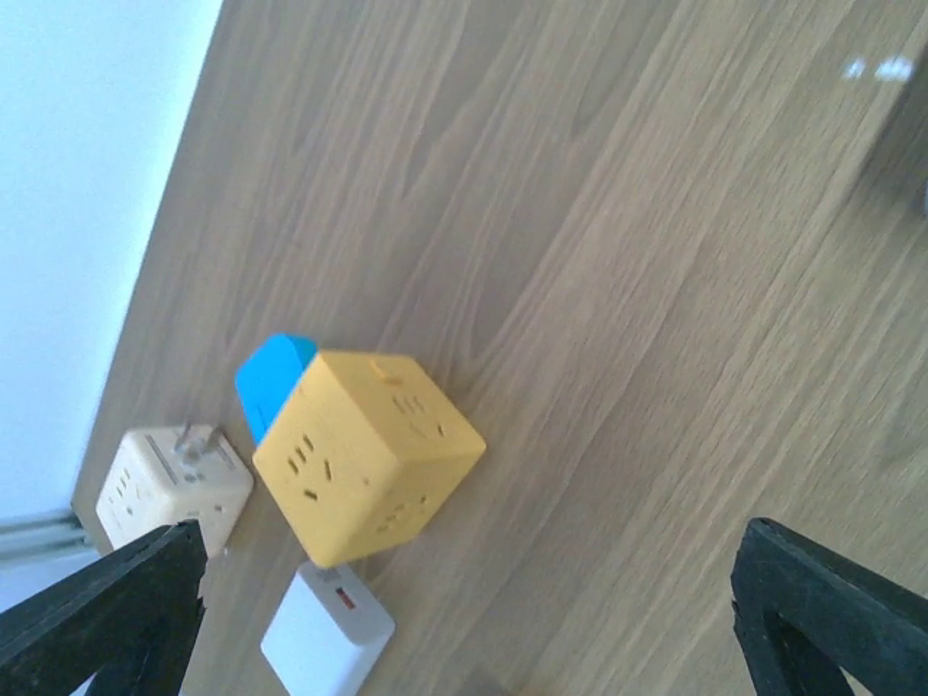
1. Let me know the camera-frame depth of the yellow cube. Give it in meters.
0.197
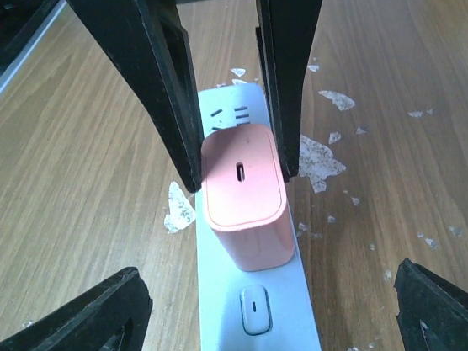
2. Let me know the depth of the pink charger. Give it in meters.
0.107
